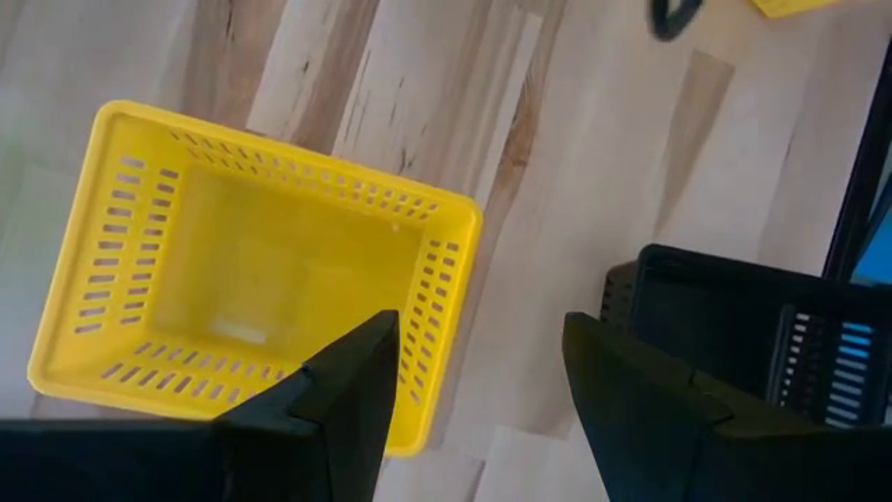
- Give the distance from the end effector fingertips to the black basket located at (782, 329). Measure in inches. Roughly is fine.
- Close to 10 inches.
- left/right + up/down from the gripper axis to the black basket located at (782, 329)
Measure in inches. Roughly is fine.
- It's 8 inches right and 3 inches down.
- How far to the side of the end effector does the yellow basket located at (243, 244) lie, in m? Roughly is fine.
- That's 0.12 meters left.
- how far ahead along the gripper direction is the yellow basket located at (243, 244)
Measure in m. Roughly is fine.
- 0.12 meters or so.
